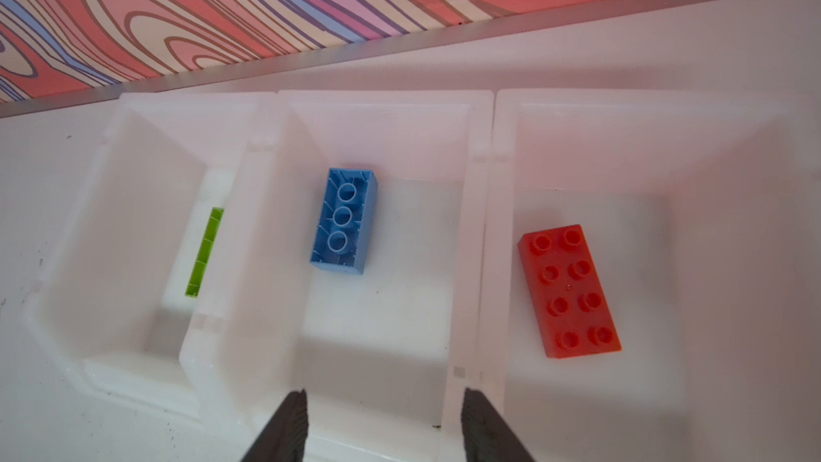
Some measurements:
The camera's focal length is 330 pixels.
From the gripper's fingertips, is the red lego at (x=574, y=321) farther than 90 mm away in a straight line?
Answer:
yes
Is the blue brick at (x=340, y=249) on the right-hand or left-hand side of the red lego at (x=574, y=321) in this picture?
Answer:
left
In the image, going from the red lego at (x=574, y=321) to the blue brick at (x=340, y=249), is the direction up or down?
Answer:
up
